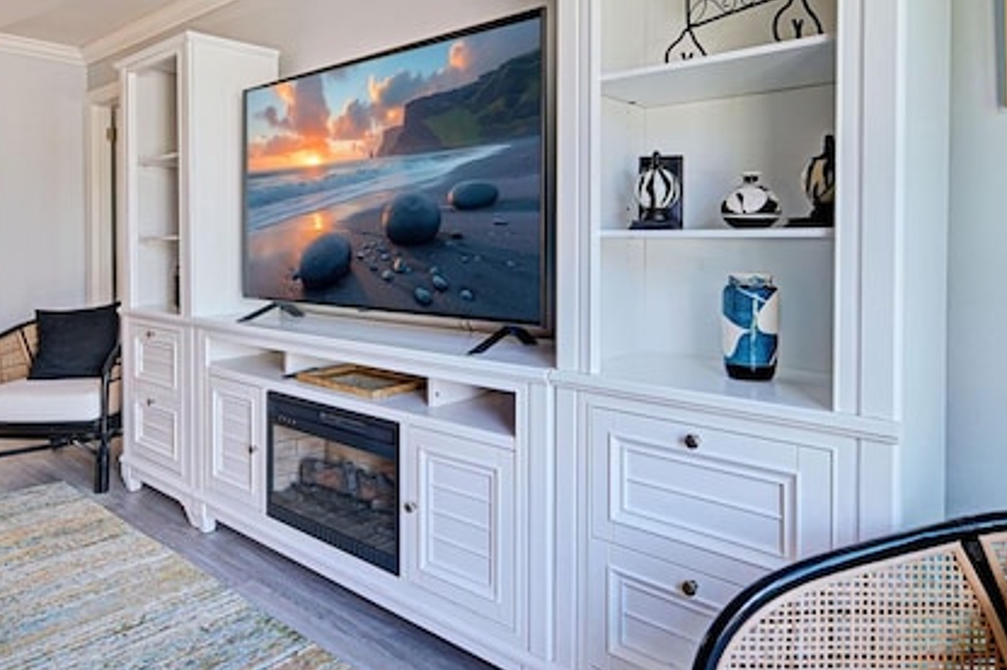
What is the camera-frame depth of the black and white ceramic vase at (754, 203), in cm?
166.4
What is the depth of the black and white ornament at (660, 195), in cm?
187.0
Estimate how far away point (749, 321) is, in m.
1.67
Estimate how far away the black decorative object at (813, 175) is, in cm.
161.8
